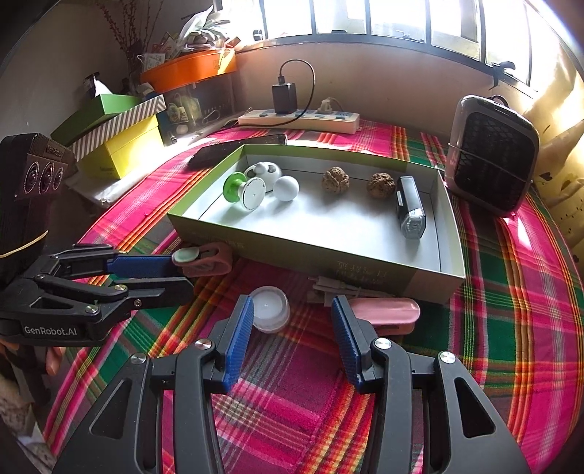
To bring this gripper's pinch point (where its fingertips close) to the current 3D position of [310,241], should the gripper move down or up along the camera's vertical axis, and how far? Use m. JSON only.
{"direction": "up", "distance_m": 0.039}

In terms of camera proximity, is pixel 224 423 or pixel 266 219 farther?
pixel 266 219

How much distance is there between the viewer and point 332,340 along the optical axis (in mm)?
131

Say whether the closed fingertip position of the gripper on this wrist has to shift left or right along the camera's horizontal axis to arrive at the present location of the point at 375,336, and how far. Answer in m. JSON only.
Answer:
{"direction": "right", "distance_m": 0.034}

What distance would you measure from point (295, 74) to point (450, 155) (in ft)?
1.505

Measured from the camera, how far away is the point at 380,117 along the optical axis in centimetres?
44.5

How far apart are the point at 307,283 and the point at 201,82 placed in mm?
557

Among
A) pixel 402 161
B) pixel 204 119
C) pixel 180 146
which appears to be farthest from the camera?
pixel 204 119

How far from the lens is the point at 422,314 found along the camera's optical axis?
13.3 cm

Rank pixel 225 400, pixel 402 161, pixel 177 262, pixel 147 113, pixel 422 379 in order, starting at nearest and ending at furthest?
pixel 422 379, pixel 225 400, pixel 177 262, pixel 402 161, pixel 147 113

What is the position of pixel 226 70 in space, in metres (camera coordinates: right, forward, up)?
(-0.166, 0.440, 0.455)

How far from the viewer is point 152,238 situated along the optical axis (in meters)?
0.215

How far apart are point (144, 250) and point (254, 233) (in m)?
0.141

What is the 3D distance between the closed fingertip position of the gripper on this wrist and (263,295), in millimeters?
20

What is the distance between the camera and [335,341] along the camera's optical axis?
130mm

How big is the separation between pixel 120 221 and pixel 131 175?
0.188 metres

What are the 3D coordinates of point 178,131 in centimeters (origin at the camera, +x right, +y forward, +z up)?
(-29.7, 48.9, 30.2)

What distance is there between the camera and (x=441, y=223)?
0.557 feet

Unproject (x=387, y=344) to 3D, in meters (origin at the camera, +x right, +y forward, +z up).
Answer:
(0.037, 0.074, -0.038)

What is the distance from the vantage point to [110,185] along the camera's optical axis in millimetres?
352

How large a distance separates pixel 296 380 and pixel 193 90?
604 mm

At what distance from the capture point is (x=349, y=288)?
0.475ft

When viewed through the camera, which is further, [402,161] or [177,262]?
[402,161]

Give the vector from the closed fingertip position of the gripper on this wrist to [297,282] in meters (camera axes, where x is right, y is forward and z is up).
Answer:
(0.004, 0.033, 0.009)

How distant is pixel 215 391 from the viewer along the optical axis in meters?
0.064

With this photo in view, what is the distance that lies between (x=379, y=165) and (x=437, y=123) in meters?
0.346

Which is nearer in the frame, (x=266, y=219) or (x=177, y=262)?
(x=177, y=262)
